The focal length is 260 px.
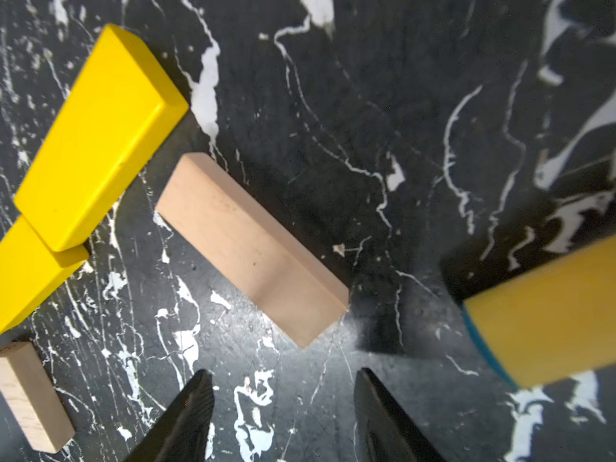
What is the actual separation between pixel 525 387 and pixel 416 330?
1.28 inches

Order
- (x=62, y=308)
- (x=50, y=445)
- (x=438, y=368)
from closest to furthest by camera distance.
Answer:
(x=438, y=368)
(x=62, y=308)
(x=50, y=445)

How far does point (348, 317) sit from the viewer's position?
10.6 cm

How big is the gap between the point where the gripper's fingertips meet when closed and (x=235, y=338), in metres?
0.038

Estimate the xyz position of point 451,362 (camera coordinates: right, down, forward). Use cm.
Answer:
(5.4, 4.7, 10.3)

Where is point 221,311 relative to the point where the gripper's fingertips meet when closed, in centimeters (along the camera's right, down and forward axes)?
(-3.3, -1.6, 2.4)

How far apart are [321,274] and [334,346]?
0.039 meters

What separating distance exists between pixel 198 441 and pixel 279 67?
0.106 m

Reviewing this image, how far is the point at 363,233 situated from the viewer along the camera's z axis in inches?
3.77

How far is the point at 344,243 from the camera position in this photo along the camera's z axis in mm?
98

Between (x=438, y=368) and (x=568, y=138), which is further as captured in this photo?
(x=438, y=368)

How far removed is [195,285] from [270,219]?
5.5 centimetres

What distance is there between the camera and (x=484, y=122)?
8.0cm

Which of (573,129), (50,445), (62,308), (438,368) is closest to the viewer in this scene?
(573,129)

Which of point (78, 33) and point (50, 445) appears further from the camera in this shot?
point (50, 445)

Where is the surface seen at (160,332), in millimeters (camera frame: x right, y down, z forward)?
(-79, 50, 130)

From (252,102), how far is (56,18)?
90mm

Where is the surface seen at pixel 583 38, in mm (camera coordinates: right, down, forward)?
(68, -45, 72)

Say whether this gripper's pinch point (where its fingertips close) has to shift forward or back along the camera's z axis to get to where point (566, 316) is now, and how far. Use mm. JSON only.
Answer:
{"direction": "back", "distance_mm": 26}

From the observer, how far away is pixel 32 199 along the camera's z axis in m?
0.103

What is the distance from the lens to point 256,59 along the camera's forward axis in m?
0.087

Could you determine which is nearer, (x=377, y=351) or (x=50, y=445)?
(x=377, y=351)

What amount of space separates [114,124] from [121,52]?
2.2cm

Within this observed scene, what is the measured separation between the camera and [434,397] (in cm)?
10.9

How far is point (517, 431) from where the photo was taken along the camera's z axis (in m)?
0.106

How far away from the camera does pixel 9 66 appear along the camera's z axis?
10.5 cm

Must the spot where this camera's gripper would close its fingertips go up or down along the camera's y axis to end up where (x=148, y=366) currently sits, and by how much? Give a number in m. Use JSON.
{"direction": "down", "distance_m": 0.021}
